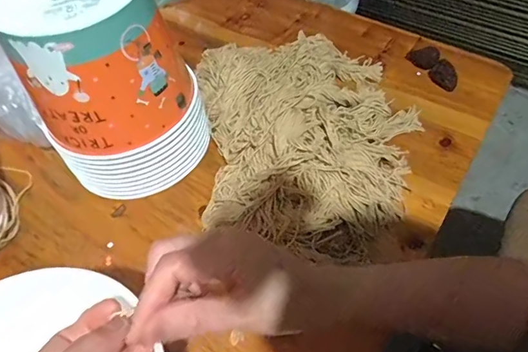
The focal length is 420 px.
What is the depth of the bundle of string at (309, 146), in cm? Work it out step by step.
Edge pixels: (316, 33), (315, 261)
True span: about 26.8 cm
Apparent span = sqrt((316 - 315)^2 + (261 - 33)^2) = 228 px
Depth = focal length * true span / apparent span = 420 * 26.8 / 228 = 49.4 cm
